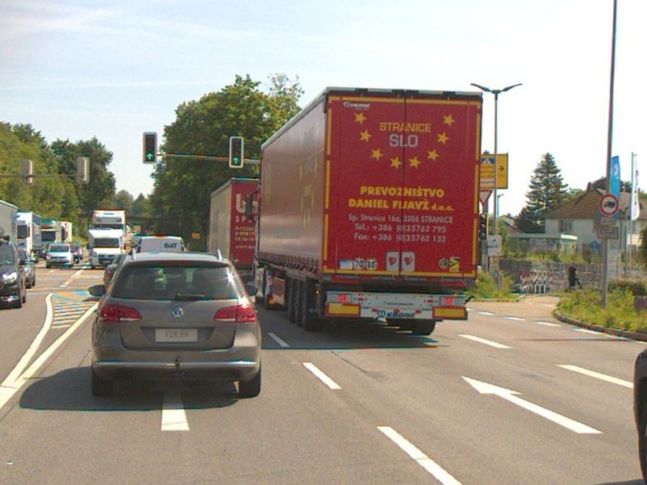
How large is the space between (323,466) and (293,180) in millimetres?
17119

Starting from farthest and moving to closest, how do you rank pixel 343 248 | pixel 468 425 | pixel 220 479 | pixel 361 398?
pixel 343 248 → pixel 361 398 → pixel 468 425 → pixel 220 479

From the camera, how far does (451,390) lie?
1457 centimetres

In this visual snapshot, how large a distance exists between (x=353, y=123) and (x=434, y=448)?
1133 cm

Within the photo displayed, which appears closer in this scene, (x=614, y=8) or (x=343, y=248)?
(x=343, y=248)

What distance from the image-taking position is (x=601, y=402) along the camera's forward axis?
13.8 m

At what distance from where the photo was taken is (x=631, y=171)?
7834 centimetres

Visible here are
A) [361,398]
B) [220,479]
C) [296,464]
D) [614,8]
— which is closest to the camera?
[220,479]

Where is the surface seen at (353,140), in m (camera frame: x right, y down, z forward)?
(0.47, -1.55, 21.09)

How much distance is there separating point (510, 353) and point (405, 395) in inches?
260

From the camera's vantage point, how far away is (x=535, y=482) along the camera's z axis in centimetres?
893

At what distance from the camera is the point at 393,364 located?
17680 mm

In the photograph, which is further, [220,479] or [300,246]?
[300,246]

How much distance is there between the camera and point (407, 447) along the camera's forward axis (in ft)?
33.7

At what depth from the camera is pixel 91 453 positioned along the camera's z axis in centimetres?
969

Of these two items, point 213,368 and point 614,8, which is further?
point 614,8

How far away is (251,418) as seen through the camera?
11809mm

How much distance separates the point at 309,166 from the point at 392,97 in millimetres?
3254

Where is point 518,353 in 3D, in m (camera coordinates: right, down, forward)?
(2.94, 1.61, 20.20)

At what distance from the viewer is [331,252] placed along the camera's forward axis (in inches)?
835

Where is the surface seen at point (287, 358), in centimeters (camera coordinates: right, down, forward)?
(-50, 154, 1810)

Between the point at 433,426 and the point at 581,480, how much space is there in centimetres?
260

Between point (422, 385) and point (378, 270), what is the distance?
632 cm
